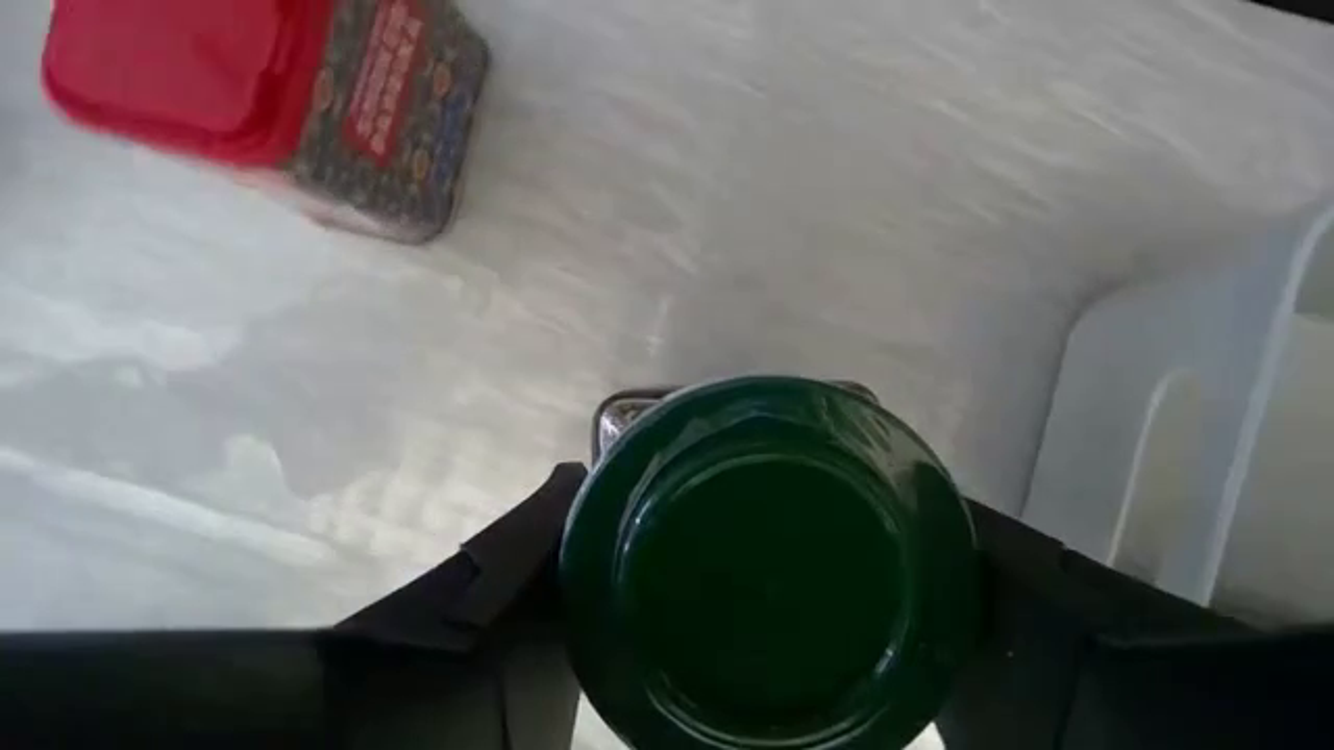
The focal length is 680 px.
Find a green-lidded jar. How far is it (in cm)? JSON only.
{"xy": [772, 551], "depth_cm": 6.3}
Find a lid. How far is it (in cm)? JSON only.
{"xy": [178, 73], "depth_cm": 11.6}
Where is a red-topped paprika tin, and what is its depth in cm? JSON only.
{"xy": [313, 92], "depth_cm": 12.1}
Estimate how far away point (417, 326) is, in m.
0.20
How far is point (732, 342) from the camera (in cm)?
19.3
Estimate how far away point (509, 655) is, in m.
0.06
